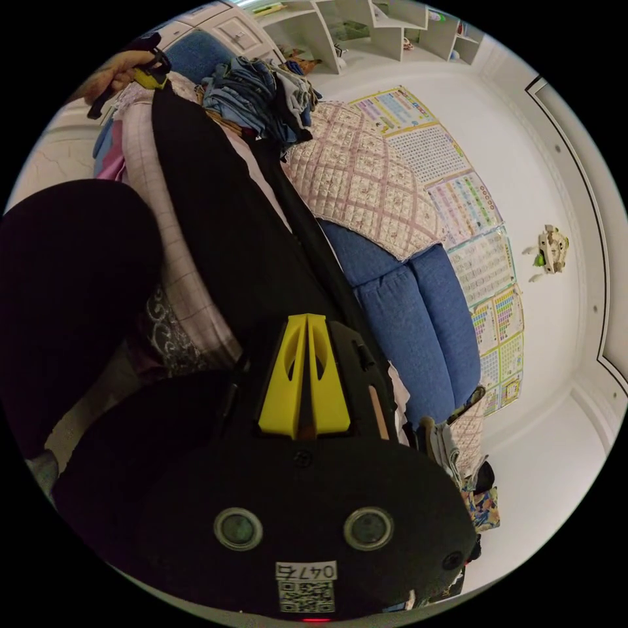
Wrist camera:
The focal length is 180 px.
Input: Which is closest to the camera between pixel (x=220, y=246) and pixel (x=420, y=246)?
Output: pixel (x=220, y=246)
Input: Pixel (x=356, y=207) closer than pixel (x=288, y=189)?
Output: No.
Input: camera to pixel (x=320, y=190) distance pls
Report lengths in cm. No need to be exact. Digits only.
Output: 97
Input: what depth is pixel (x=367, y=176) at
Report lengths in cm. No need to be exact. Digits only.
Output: 94
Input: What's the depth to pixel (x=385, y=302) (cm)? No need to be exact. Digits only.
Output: 112
